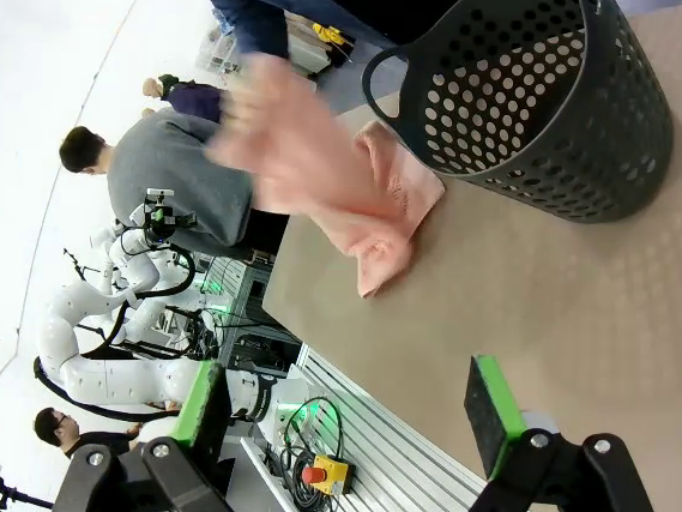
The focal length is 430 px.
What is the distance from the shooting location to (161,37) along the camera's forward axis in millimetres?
3837

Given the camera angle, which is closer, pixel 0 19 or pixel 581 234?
pixel 581 234

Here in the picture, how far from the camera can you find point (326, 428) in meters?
1.027

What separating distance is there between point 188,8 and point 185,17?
0.357 ft

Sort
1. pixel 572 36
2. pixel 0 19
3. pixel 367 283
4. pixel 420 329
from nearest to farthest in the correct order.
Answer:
pixel 572 36 → pixel 420 329 → pixel 367 283 → pixel 0 19

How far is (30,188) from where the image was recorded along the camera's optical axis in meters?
3.487

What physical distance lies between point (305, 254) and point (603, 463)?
3.378 feet

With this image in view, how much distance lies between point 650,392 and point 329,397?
0.849 metres

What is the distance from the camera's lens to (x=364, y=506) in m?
0.808

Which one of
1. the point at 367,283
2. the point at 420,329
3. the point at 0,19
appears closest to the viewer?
the point at 420,329

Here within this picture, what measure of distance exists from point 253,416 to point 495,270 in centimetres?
80.3

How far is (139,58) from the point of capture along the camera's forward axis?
378.9cm

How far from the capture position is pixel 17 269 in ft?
11.505

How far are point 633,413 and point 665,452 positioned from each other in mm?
54

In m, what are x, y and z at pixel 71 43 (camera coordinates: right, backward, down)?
(-2.717, -3.419, -2.147)

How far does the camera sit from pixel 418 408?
57.9cm

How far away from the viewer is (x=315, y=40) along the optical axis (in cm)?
395.2

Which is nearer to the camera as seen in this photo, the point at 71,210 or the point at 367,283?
the point at 367,283

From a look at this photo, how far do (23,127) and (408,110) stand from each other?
448.0 centimetres

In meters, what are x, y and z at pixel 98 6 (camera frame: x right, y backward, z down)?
(-2.490, -3.468, -2.580)

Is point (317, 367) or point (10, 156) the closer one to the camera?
point (317, 367)

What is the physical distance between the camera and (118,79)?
12.258ft

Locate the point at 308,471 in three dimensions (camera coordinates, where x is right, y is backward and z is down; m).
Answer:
(-0.067, -0.846, 0.459)
